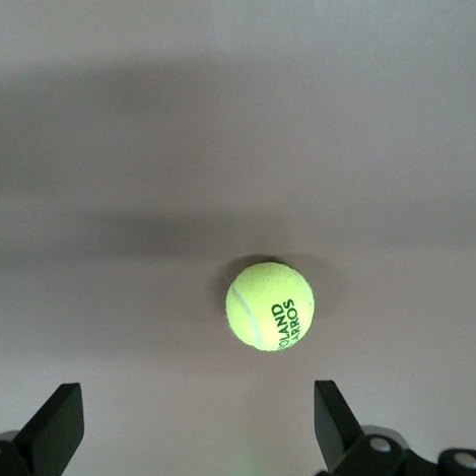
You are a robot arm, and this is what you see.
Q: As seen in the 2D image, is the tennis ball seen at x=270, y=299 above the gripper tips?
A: yes
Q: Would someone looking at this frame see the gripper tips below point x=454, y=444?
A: no
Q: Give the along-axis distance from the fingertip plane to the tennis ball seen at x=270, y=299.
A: 4.5 inches
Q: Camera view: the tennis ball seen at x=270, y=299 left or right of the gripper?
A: right
